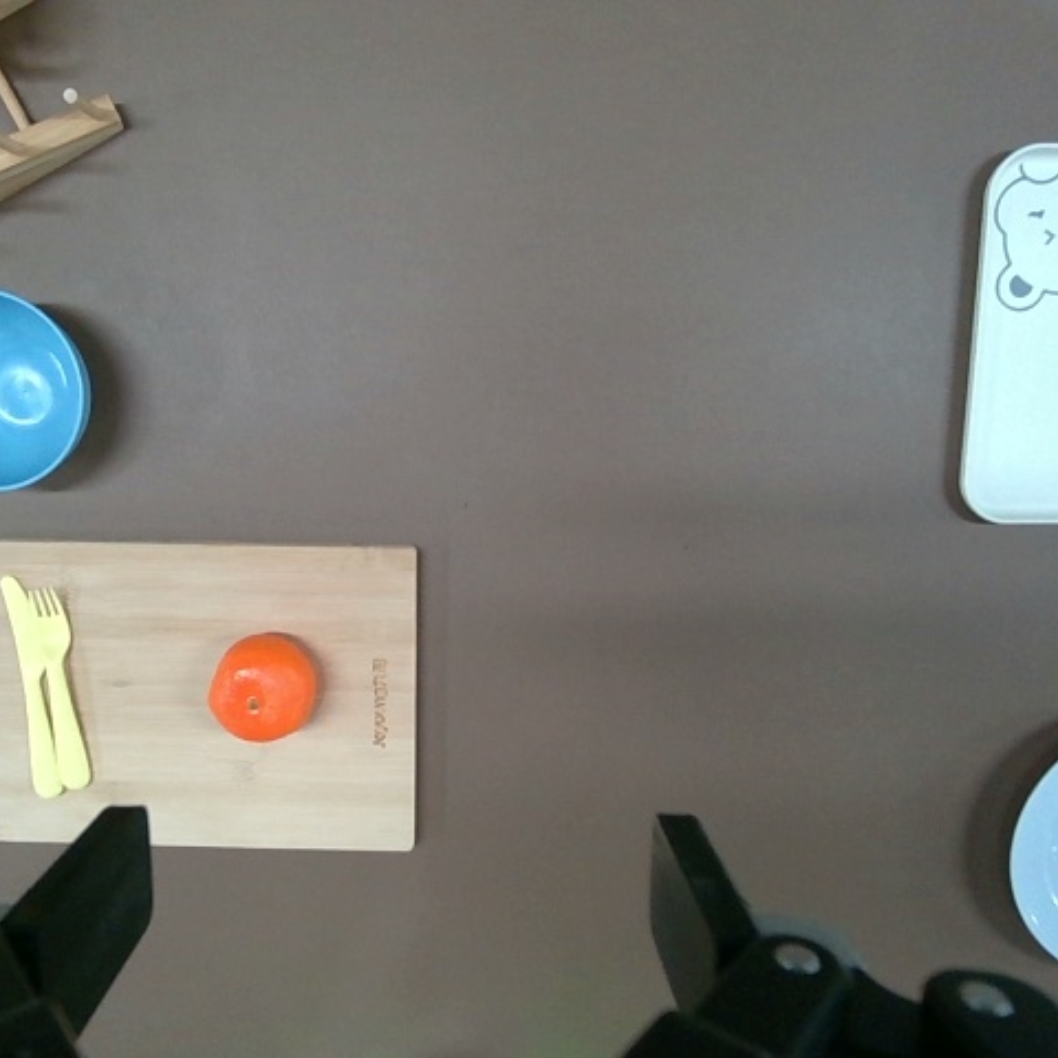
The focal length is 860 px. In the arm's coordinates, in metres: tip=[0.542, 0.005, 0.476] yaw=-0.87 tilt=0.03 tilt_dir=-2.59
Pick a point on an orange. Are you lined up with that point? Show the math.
Orange: pixel (265, 688)
Going straight down, the gripper lands at: (446, 549)
Gap right in the image: about -0.124 m
Gap up in the image: about -0.085 m
Image right, in the arm's axes = (cos(yaw), sin(yaw)) = (cos(-0.87), sin(-0.87)) = (0.645, -0.764)
Image up, in the arm's axes = (-sin(yaw), cos(yaw)) = (0.764, 0.645)
Move = gap right * image right + gap up * image up = -0.124 * (0.645, -0.764) + (-0.085) * (0.764, 0.645) = (-0.145, 0.040) m
New position = tip + move = (0.542, 0.005) + (-0.145, 0.040) = (0.397, 0.045) m
Length of the move = sqrt((-0.145)^2 + 0.040^2) = 0.150 m
Lined up (within 0.02 m)? 0.150 >= 0.02, so no
